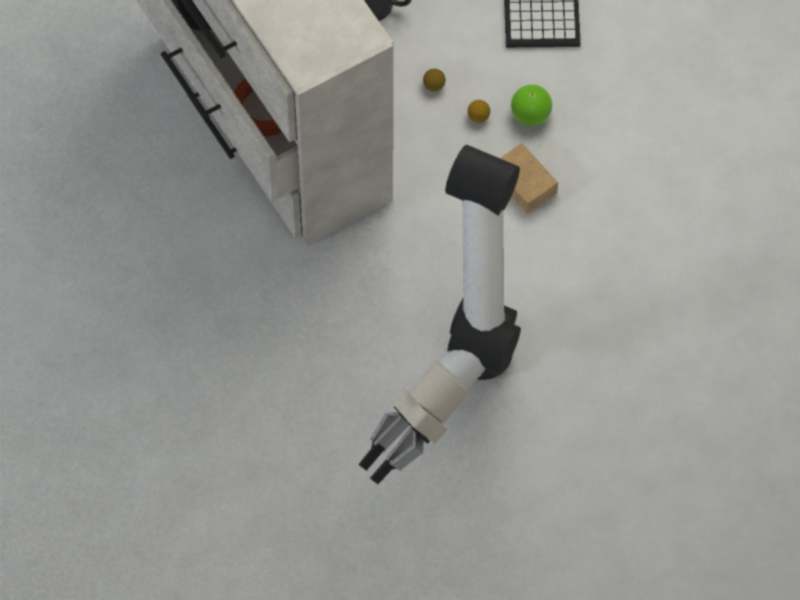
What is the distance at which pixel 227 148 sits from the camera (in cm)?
521.7

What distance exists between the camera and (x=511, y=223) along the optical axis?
17.255 feet

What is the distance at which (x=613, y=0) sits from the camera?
5.459 m

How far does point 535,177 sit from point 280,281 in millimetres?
466

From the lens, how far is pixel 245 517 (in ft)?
16.461

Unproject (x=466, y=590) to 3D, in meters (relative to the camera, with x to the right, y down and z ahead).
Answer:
(0.106, 0.463, 4.962)

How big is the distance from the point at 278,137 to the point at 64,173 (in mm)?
412

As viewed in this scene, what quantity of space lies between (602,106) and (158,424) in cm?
95.7

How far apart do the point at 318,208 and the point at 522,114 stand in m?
0.410

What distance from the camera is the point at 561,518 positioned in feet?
16.462

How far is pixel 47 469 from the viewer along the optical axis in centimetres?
505.4

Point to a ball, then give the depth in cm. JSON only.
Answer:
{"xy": [478, 111], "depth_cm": 531.4}

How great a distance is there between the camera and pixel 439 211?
17.288 ft

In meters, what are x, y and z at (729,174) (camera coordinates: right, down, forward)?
(0.562, -0.214, 5.303)

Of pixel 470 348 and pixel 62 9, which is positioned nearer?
pixel 470 348

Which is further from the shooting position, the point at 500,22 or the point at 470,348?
the point at 500,22

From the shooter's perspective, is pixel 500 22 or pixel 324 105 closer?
pixel 324 105

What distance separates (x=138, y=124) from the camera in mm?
5344
